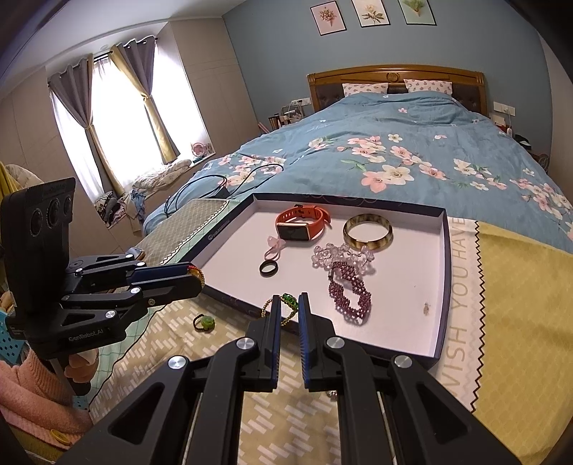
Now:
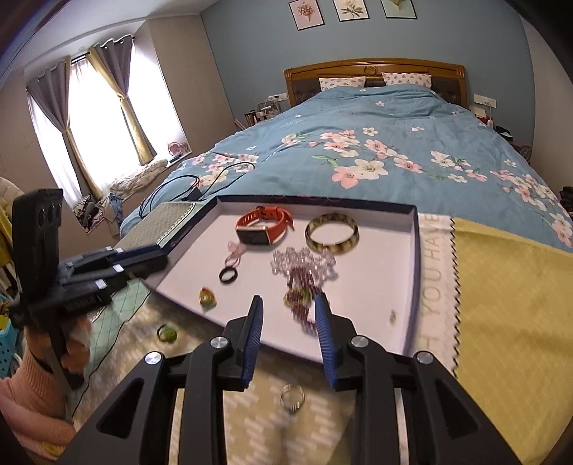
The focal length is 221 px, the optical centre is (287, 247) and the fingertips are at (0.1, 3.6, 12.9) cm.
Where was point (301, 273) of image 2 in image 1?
[342, 266]
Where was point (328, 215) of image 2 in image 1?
[363, 215]
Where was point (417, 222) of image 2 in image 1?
[447, 224]
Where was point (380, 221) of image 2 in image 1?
[412, 222]
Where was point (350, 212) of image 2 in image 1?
[384, 213]
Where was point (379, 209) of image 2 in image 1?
[411, 211]
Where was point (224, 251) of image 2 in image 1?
[263, 245]
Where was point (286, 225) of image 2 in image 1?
[324, 223]
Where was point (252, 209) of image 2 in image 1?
[290, 207]
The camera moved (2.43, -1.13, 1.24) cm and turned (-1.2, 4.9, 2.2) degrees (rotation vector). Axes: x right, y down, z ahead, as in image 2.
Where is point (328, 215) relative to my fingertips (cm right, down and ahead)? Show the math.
Same point in image 1: (363, 215)
Lens distortion: too large to triangulate
Depth by eye ≈ 27.0 cm
Right of the camera = (x − centre x) × depth ÷ focal length = (328 − 287) × 27.0 ÷ 221 = 5.0 cm
Down from the camera = (y − centre y) × depth ÷ focal length = (215 − 247) × 27.0 ÷ 221 = -3.9 cm
Offset = (right, down, depth) − fingertips = (5.0, -3.9, 27.0) − (0.1, 3.6, 12.9) = (4.9, -7.5, 14.1) cm
Between the fingers? no
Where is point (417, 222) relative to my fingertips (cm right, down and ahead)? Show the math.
Same point in image 1: (447, 224)
Lens distortion: too large to triangulate
Depth by eye ≈ 19.4 cm
Right of the camera ≈ 13.2 cm
Down from the camera ≈ -2.5 cm
Offset = (right, down, depth) − fingertips = (13.2, -2.5, 19.4) − (0.1, 3.6, 12.9) = (13.1, -6.1, 6.5) cm
Between the fingers? no
